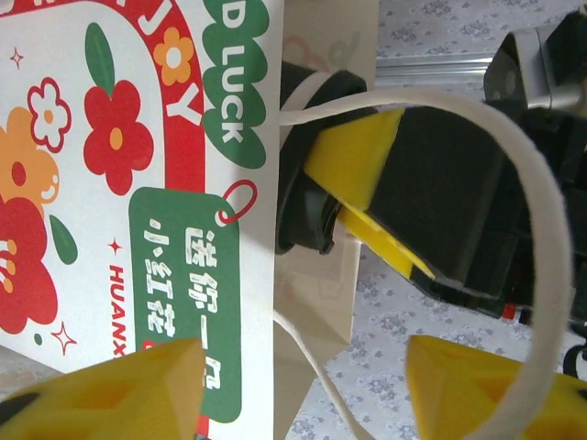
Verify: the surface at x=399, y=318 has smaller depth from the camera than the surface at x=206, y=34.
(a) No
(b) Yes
a
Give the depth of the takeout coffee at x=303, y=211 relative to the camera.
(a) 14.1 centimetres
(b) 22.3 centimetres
a
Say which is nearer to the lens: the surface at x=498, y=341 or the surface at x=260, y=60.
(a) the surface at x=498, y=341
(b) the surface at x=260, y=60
b
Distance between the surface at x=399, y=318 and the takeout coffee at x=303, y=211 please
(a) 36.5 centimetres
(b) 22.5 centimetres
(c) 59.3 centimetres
c
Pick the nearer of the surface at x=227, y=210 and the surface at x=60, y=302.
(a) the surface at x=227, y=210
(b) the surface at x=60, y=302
a
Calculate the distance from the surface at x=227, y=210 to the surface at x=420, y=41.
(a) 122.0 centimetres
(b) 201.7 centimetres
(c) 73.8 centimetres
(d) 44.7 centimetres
c
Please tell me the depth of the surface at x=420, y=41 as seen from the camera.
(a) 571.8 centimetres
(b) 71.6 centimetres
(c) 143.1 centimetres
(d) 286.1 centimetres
b
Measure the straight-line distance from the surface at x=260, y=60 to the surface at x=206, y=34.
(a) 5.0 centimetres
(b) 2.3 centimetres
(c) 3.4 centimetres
b
